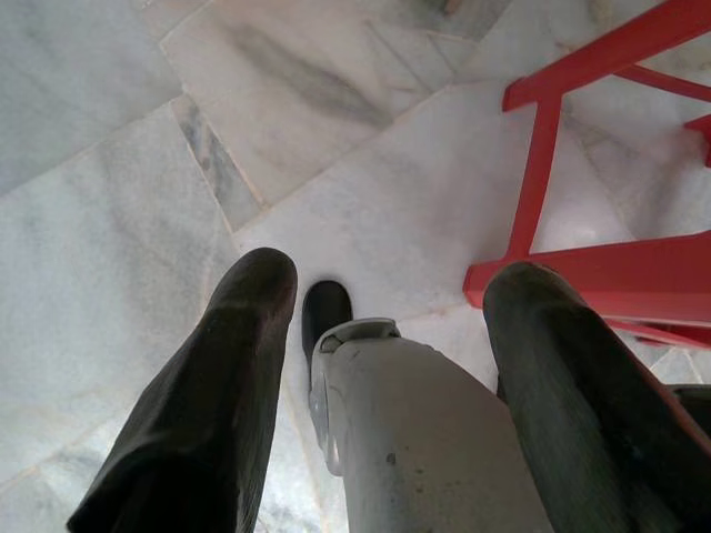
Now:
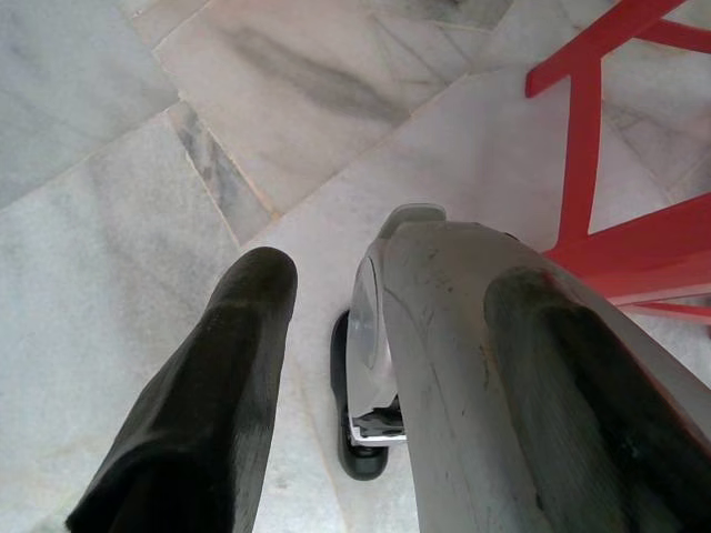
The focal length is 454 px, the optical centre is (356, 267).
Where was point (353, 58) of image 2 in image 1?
[346, 62]
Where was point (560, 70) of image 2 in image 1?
[531, 95]
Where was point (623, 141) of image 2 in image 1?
[587, 158]
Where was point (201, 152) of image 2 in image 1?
[201, 144]
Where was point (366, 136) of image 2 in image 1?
[351, 138]
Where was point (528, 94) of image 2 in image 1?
[504, 108]
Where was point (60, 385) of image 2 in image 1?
[74, 342]
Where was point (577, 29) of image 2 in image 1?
[559, 47]
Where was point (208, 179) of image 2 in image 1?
[206, 169]
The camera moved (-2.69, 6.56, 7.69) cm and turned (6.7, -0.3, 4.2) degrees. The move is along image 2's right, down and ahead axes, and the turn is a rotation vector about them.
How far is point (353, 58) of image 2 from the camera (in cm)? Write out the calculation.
Match in image 1: (346, 62)
Lens distortion: small
With the camera's turn undone = (346, 62) rotated by (-6.7, 0.3, -4.2) degrees = (336, 124)
Disparity in y = 124 - 58 = 66 px
Pixels from centre = 124 - 267 = -143 px
Depth = (focal length * move down - pixels from centre * move ahead) / disparity = (454 * 6.56 - (-143) * 7.69) / 66 = (2978.24 - (-1099.67)) / 66 = 4077.91 / 66 = 61.8 cm
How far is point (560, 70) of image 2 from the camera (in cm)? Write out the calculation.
Match in image 1: (531, 95)
Lens distortion: small
With the camera's turn undone = (531, 95) rotated by (-6.7, 0.3, -4.2) degrees = (516, 141)
Disparity in y = 141 - 70 = 71 px
Pixels from centre = 141 - 267 = -126 px
Depth = (focal length * move down - pixels from centre * move ahead) / disparity = (454 * 6.56 - (-126) * 7.69) / 71 = (2978.24 - (-968.94)) / 71 = 3947.18 / 71 = 55.6 cm
